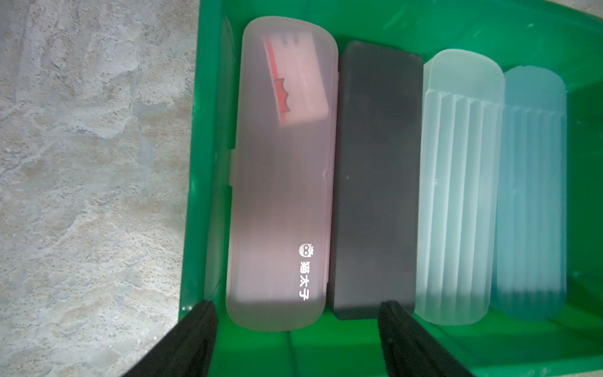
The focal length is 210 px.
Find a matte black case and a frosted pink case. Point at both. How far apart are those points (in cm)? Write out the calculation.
Matte black case: at (377, 145), depth ≈ 16.0 cm
Frosted pink case: at (281, 159), depth ≈ 15.4 cm
Offset across the image ≈ 7.3 cm
Depth offset = 16.0 - 15.4 = 0.6 cm
Distance = sqrt(offset across the image^2 + depth offset^2) = sqrt(7.3^2 + 0.6^2) = 7.3 cm
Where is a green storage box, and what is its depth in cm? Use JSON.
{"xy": [520, 32], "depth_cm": 15.4}
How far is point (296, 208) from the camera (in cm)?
15.4
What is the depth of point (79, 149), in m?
0.153
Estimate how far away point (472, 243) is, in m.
0.176
